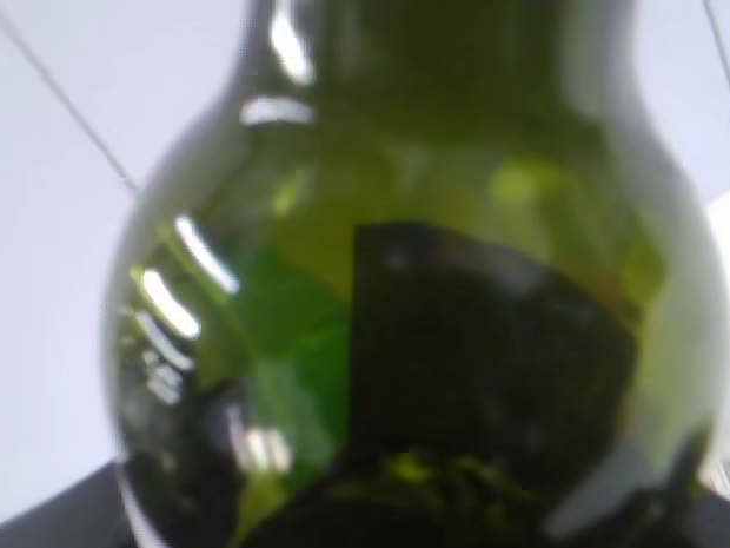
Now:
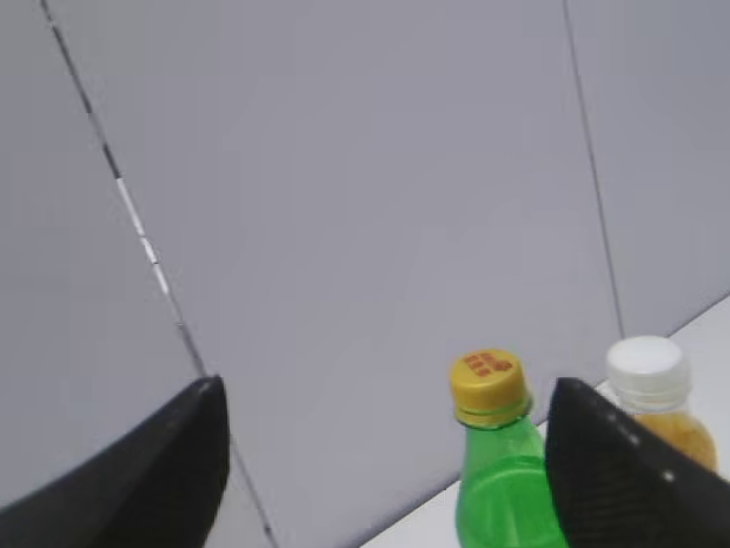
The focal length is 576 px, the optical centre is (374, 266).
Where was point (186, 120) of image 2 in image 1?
out of view
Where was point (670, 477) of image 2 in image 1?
on the gripper
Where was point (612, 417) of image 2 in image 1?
on the gripper
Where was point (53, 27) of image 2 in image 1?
out of view
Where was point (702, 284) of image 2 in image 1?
out of view
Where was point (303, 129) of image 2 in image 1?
out of view
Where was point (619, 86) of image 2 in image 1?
out of view
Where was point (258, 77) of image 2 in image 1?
out of view
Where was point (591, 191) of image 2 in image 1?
out of view
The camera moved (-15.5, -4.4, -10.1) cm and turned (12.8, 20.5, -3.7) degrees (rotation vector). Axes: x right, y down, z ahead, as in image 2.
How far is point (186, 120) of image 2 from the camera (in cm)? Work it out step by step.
Match in image 1: out of view, so can't triangulate
Estimated depth ≈ 40.3 cm
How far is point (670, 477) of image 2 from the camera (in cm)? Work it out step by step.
Match in image 1: it moves with the camera, so can't triangulate
Estimated depth ≈ 8.1 cm
